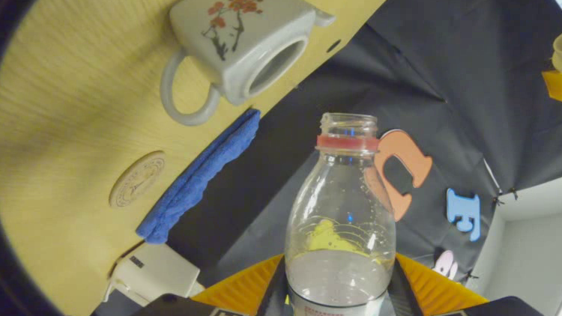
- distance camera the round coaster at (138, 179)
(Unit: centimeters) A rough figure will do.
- 29 centimeters
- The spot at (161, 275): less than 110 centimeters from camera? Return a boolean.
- True
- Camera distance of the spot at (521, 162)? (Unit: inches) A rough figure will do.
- 35 inches
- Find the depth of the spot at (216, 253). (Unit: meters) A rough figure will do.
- 0.63 meters
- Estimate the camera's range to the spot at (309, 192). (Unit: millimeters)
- 113 millimeters
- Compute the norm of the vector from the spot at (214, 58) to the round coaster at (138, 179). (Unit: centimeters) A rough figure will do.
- 27 centimeters
